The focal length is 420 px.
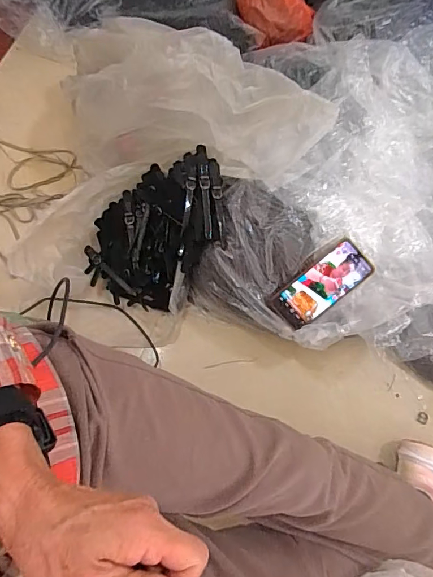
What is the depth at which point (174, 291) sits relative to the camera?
764 mm

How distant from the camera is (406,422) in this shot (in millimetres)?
781

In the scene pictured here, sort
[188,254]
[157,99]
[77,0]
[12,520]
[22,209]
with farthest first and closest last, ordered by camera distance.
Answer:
1. [77,0]
2. [22,209]
3. [188,254]
4. [157,99]
5. [12,520]

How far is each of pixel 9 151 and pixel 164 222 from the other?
1.465ft

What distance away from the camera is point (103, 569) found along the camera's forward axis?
222 millimetres

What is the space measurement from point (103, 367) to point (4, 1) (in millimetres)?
999

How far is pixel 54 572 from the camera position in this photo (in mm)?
220

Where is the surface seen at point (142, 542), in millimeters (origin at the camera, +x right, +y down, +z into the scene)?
(-40, 138, 229)

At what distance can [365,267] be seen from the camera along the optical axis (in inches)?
26.74

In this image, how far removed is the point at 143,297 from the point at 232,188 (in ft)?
0.886

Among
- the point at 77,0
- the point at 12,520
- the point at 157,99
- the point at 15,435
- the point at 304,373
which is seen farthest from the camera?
the point at 77,0

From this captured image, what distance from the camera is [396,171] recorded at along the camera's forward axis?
696mm

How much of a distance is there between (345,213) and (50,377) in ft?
1.618

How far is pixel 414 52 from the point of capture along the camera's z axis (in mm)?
813

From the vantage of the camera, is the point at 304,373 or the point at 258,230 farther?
the point at 304,373

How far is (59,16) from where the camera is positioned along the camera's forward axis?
0.987 m

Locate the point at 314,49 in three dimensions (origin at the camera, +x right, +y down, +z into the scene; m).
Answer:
(0.194, -0.475, 0.842)

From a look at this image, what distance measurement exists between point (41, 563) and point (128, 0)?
1.099m

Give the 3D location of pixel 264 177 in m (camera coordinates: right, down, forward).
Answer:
(0.081, -0.187, 0.712)

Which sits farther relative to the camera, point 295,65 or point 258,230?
point 295,65

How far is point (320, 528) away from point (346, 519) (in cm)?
3.7

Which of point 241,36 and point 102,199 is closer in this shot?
point 102,199

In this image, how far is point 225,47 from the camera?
657 millimetres
